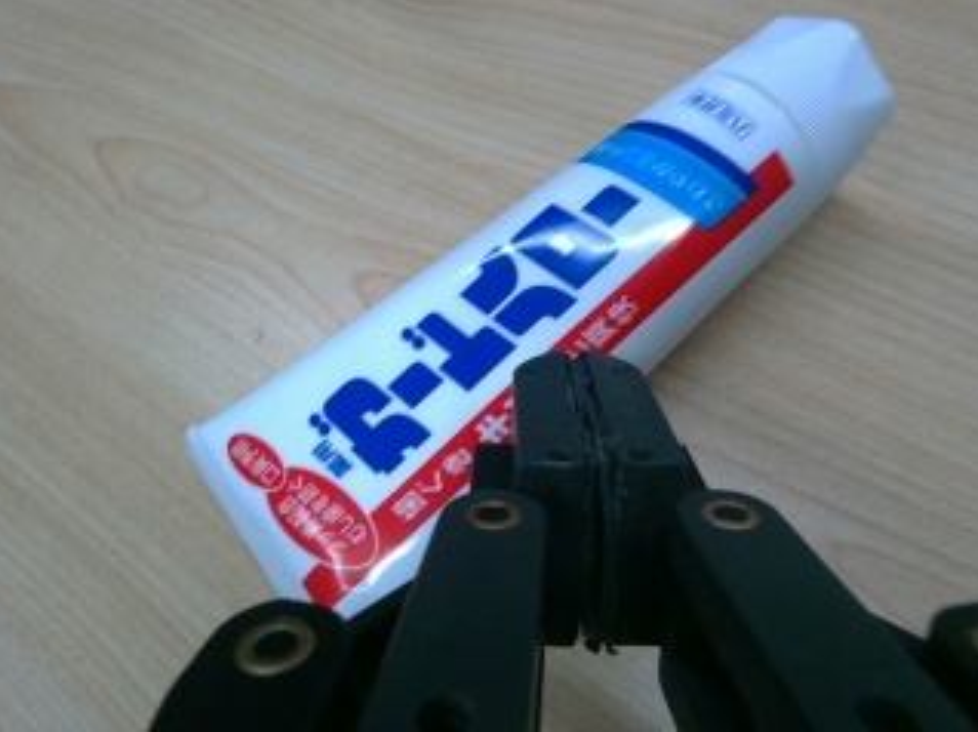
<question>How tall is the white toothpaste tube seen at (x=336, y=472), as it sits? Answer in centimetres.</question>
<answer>roughly 3.9 cm</answer>
